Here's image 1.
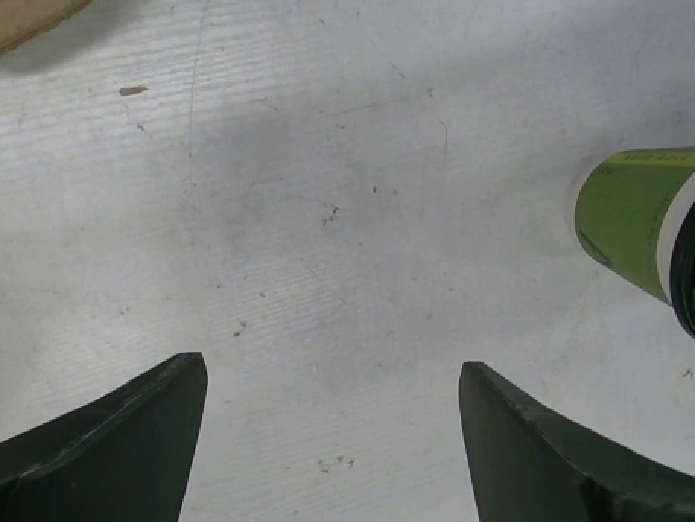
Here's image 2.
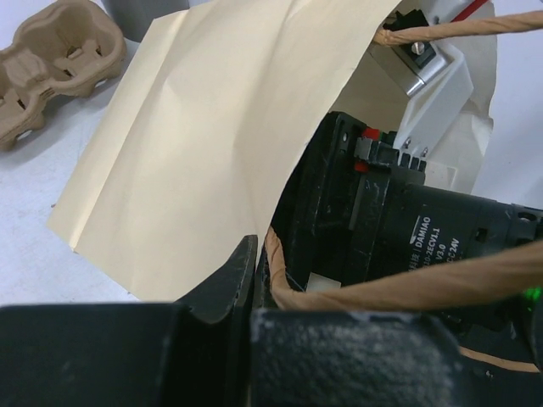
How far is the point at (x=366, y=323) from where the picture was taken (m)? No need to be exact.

0.03 metres

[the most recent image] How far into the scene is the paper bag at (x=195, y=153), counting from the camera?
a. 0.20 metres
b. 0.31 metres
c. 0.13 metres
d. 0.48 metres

a.

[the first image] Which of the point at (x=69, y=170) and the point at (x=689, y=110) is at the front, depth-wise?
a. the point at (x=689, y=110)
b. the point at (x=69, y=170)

b.

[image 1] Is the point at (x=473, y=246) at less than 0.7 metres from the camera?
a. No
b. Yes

b.

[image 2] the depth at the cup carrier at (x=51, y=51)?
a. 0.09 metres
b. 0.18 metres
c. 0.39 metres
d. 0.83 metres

c.

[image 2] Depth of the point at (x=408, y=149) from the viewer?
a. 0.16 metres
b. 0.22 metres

a.

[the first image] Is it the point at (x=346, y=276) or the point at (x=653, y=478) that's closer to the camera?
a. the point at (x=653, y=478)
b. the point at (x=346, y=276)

a.

